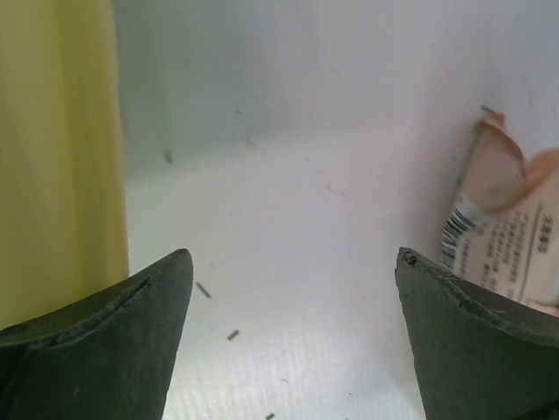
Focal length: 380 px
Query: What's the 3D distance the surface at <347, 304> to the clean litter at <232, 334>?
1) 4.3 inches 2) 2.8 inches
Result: 2
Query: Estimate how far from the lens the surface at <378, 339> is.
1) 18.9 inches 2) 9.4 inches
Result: 2
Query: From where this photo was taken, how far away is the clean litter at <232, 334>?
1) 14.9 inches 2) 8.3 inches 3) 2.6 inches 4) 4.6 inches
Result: 2
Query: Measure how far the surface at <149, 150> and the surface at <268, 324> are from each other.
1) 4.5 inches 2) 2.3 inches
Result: 1
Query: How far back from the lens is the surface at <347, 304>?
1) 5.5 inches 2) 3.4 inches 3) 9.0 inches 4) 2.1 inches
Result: 3
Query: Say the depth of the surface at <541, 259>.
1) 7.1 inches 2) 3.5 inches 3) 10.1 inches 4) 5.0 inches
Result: 1
